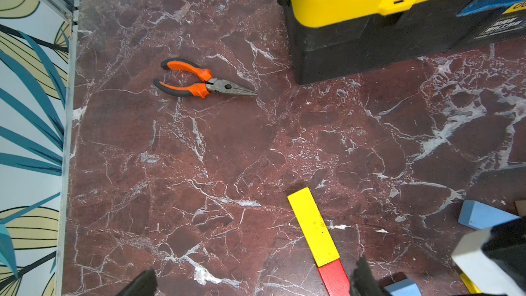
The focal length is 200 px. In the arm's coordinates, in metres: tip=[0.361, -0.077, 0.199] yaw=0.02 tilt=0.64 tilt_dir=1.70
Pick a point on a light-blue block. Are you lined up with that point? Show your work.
Light-blue block: pixel (405, 291)
Spot straight below the gripper: (263, 227)
Gap right in the picture: about 0.167 m
Gap up in the picture: about -0.065 m
Picture right, in the arm's axes = (cos(yaw), sin(yaw)) = (cos(0.02), sin(0.02)) = (1.000, 0.020)
Picture up, in the arm's axes = (-sin(yaw), cos(yaw)) = (-0.020, 1.000)
Move = gap right * picture right + gap up * picture up = 0.167 * (1.000, 0.020) + (-0.065) * (-0.020, 1.000) = (0.168, -0.062) m
New position = tip + move = (0.361, -0.077) + (0.168, -0.062) = (0.529, -0.139) m
Distance to move = sqrt(0.168^2 + (-0.062)^2) = 0.179 m
Lined up (within 0.02 m)? 0.179 >= 0.02, so no
